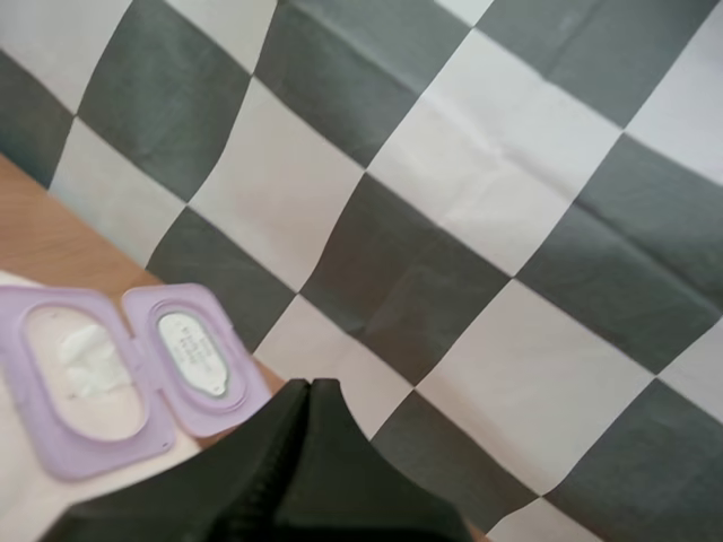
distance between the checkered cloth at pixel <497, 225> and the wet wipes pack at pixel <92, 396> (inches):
12.2
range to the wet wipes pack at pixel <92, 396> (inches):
8.7
